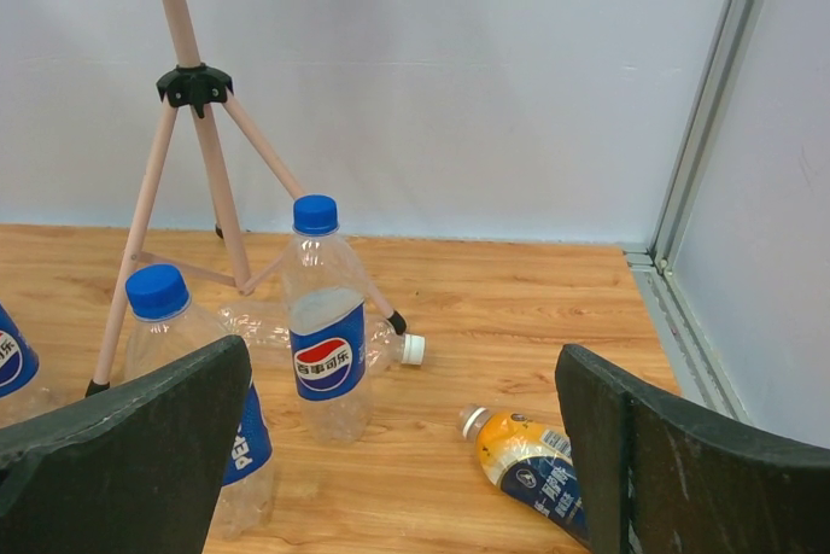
Question: Which direction, right or left, must x grow across the image so that the blue cap at x=157, y=290 gets a larger x than the yellow bottle at x=522, y=449?
Options: left | right
Answer: left

Question: Suppose a lens blur is added that grows stronger with distance from the camera. Which of the white cap at x=413, y=353 or the blue cap at x=157, y=290 would be less blurred?
Options: the white cap | the blue cap
Answer: the blue cap

Question: Knock the blue cap at x=157, y=290 into the white cap at x=413, y=353: which way does the white cap at x=413, y=353 go on camera, right or left?
Options: right | left
Answer: right

